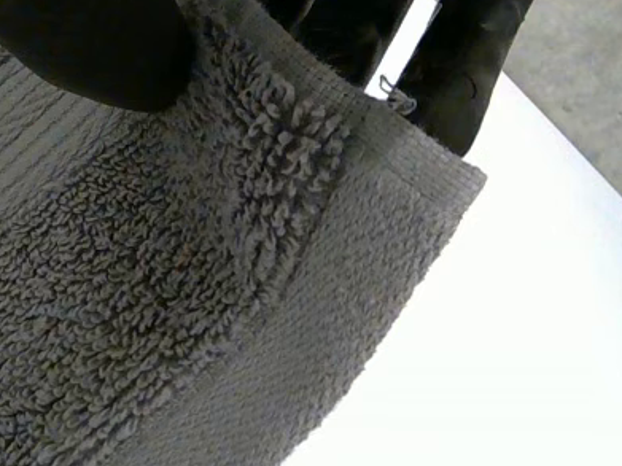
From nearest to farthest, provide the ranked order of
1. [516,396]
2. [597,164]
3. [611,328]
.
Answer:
1. [516,396]
2. [611,328]
3. [597,164]

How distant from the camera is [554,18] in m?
0.589

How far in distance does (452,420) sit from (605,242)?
311 mm

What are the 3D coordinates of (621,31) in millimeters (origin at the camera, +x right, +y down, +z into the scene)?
(274, -181, 576)

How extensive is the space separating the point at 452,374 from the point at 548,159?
31.1 cm

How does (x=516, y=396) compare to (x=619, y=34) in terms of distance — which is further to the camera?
(x=619, y=34)

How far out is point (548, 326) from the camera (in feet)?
1.428

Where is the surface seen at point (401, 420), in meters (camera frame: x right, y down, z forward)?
(0.041, 0.086, 0.308)

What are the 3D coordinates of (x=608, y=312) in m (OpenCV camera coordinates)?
(0.217, 0.057, 0.499)

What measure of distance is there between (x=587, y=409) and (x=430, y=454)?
0.153 meters

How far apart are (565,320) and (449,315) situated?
12.2 centimetres

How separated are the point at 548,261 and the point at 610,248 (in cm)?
11.3

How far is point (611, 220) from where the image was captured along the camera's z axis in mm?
604

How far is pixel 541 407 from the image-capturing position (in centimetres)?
38.4

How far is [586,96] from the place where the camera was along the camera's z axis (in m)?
0.615

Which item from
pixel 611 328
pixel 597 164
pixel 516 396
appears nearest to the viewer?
pixel 516 396

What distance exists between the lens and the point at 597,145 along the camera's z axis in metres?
0.635

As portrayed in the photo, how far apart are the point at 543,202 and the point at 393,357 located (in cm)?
27.0

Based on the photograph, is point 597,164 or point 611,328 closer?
point 611,328

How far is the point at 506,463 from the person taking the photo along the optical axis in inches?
13.39

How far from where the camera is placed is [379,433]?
11.59 inches

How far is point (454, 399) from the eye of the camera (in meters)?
0.339
